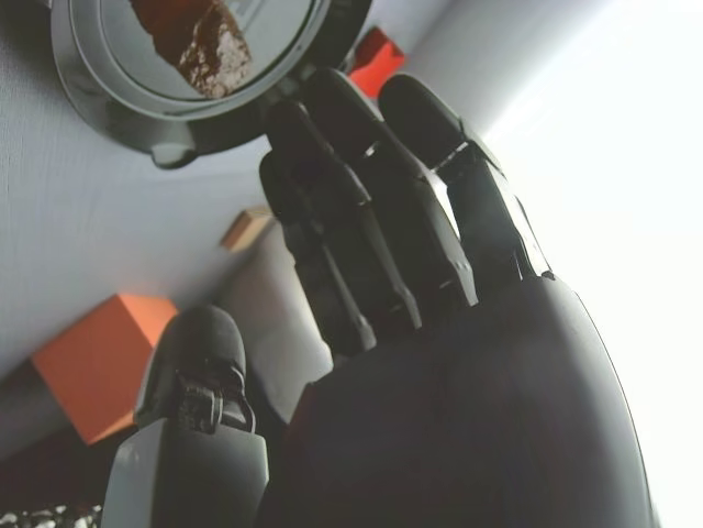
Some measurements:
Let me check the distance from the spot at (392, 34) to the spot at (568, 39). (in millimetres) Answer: 140 mm
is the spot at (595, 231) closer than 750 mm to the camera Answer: yep
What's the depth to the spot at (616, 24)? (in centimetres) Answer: 26.9 cm
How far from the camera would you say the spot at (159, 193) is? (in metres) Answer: 0.265 m
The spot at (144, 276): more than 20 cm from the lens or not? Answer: yep
